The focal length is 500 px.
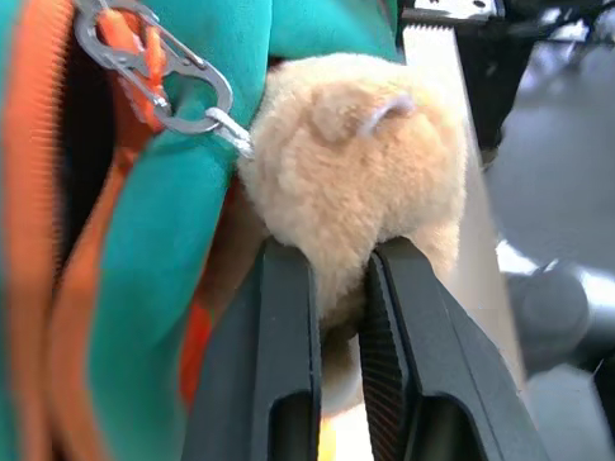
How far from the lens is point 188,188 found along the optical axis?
3.34 inches

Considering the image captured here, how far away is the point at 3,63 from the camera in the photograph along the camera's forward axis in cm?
7.7

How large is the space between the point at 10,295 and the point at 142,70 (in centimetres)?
4.4

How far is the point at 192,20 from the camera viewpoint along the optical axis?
0.085 m

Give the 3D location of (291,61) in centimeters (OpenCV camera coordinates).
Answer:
(-0.3, -3.4, 9.9)

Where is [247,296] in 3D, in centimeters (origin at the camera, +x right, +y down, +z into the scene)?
(-0.9, 1.0, 7.3)

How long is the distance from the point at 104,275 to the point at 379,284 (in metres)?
0.046

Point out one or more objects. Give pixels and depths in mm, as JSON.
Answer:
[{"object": "beige plush toy", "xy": [358, 156], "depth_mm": 83}, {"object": "silver clip", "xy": [143, 61], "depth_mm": 83}]

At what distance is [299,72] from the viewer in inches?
3.57

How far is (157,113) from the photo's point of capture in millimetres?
85

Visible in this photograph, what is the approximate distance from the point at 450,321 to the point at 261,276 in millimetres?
28

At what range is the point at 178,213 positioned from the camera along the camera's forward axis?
8.3 cm

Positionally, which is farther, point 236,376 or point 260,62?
point 260,62

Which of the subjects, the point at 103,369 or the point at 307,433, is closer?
the point at 307,433

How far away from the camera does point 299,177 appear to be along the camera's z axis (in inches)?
3.21

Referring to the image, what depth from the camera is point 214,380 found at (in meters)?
0.064

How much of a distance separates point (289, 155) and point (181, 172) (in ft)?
0.063
